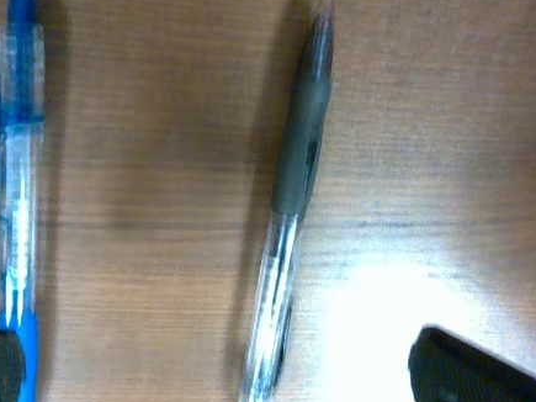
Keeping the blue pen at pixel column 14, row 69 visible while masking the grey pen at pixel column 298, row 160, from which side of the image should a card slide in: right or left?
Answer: right
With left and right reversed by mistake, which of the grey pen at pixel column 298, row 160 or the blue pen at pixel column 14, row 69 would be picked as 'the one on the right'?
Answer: the blue pen
